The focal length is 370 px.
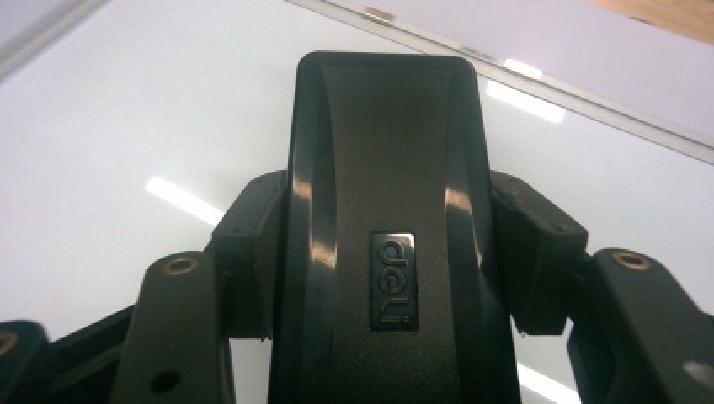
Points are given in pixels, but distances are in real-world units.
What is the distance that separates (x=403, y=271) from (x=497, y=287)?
1.9cm

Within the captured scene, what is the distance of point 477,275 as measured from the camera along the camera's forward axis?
0.074 meters

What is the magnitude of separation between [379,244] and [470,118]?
0.120 feet

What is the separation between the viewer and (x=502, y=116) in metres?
0.202

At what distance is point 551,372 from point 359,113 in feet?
0.439

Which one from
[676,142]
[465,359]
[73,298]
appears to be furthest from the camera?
[676,142]

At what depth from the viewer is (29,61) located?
0.199m

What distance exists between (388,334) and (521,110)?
178 millimetres

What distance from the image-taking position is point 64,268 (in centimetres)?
15.2

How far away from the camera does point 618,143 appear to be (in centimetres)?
20.0

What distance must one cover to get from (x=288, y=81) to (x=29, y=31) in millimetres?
156

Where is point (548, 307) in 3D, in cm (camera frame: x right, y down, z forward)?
(3.7, 2.0, 7.0)

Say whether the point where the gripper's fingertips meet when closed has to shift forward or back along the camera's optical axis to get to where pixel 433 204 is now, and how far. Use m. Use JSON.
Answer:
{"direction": "back", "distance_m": 0.034}

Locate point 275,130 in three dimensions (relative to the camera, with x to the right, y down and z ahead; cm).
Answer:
(-4.2, -3.7, 19.0)

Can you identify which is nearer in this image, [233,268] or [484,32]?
[233,268]

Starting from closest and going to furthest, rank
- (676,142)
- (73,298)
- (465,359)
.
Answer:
(465,359)
(73,298)
(676,142)

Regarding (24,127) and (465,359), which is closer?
(465,359)

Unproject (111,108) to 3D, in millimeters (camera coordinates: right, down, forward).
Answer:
(-127, -48, 189)

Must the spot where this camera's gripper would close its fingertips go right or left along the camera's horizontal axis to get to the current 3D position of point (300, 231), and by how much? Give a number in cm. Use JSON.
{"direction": "left", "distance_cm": 2.1}

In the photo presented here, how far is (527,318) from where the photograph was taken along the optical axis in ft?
0.233

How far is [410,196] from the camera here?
0.079 meters

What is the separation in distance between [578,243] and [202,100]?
18.7cm

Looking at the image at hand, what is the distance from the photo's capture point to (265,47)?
213 millimetres

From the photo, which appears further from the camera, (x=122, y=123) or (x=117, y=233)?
(x=122, y=123)

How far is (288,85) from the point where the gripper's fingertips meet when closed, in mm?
124

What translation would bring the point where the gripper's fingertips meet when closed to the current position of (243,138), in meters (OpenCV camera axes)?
(-0.066, -0.038, 0.074)

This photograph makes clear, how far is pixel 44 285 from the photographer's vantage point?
0.148 m
